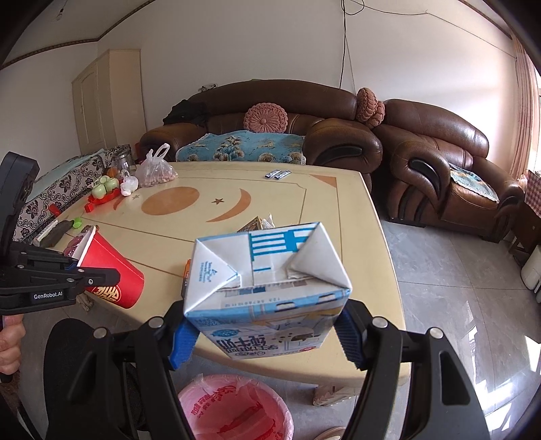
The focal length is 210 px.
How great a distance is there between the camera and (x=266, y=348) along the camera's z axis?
4.18 inches

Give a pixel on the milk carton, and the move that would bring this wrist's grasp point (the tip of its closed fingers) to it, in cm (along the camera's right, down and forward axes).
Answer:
(266, 290), offset (-0.2, -1.3, -5.2)

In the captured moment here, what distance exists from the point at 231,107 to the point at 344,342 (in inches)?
80.15

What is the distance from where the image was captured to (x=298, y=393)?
52.4cm

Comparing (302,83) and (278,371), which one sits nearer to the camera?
(278,371)

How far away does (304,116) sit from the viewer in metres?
1.559

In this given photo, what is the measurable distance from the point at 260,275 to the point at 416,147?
1.369 metres

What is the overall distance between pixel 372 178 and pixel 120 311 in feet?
5.388

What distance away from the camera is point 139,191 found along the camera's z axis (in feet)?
2.327

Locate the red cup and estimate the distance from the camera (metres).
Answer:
(126, 282), 0.177 metres

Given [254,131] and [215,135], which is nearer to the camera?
[254,131]

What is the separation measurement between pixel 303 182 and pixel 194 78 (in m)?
2.146

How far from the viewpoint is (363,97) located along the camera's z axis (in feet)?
4.544

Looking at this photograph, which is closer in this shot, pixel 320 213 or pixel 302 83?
pixel 320 213

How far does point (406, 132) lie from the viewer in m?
1.209

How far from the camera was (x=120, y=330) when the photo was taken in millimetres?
681

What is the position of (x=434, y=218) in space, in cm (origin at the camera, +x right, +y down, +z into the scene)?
(121.3, -7.3, 114.6)

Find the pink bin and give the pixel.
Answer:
(236, 409)

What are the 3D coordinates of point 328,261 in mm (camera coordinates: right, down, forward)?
(25, 13, 83)

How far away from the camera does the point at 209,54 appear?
1.615 meters
